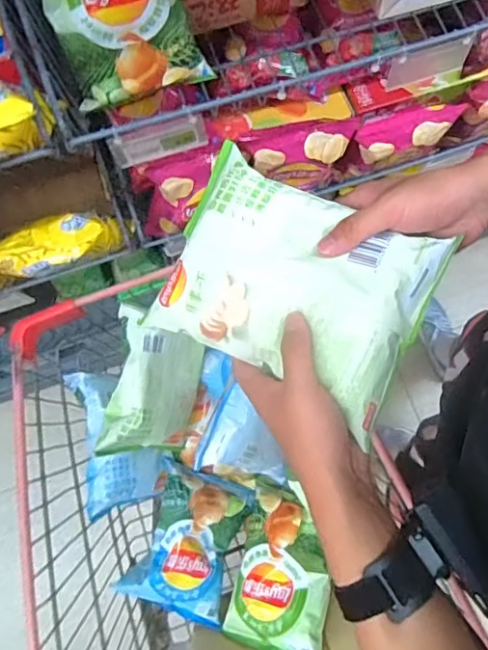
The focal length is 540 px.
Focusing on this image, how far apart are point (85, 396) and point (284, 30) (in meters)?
0.596

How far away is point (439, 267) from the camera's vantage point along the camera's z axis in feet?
1.251

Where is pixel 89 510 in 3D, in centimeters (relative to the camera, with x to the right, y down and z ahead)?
(-20.0, 24.2, 75.9)

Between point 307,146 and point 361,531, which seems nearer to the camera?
point 361,531

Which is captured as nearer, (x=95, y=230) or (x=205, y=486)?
(x=95, y=230)

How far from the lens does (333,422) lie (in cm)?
36.5

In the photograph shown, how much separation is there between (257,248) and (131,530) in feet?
2.117

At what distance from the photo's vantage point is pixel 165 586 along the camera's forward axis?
2.546ft

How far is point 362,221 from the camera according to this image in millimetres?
373

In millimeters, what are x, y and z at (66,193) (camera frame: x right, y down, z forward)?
(-280, -212, 887)

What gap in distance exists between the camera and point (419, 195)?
360mm

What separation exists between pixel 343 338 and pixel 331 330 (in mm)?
11

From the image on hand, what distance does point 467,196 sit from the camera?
0.359m

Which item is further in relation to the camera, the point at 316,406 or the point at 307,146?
the point at 307,146

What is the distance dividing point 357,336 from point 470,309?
1000 millimetres

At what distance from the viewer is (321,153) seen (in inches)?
29.82

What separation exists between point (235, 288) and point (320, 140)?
42.6 cm

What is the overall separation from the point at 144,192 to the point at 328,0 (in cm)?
39.7

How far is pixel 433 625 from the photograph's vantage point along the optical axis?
32.3cm

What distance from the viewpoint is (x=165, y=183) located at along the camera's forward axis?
743mm

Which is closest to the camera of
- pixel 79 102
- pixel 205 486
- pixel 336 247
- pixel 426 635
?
pixel 426 635

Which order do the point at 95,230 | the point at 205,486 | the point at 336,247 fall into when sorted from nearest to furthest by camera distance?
1. the point at 336,247
2. the point at 95,230
3. the point at 205,486

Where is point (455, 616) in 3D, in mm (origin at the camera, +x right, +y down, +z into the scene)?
(131, 178, 334)
